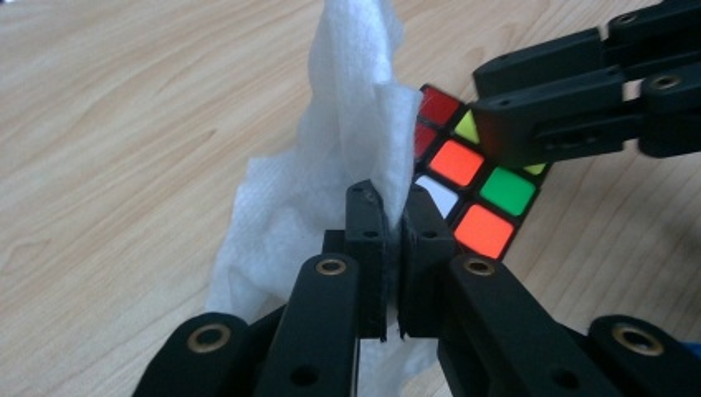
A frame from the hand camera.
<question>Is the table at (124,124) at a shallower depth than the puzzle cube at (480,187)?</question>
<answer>No.</answer>
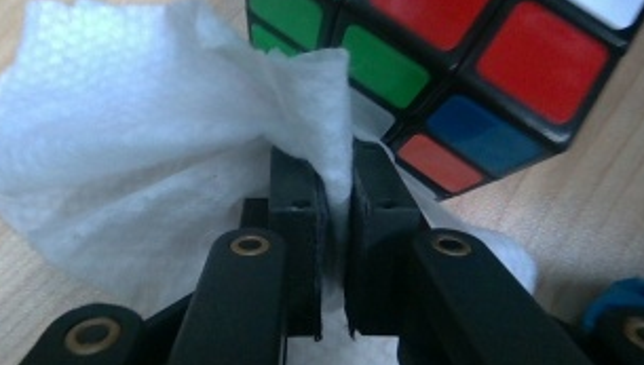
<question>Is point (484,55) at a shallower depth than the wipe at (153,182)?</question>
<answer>Yes.</answer>
